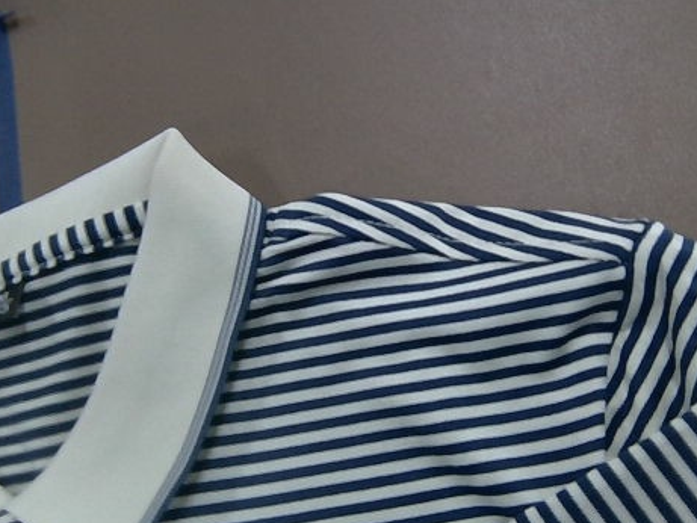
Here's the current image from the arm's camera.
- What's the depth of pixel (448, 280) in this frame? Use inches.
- Around 8.2 in.
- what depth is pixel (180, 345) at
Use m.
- Depth: 0.216 m.
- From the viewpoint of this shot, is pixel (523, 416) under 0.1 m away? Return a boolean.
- false
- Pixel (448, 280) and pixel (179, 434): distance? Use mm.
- They're about 92 mm apart.
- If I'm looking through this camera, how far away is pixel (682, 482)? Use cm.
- That's 17.8 cm.
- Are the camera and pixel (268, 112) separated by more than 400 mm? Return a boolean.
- false
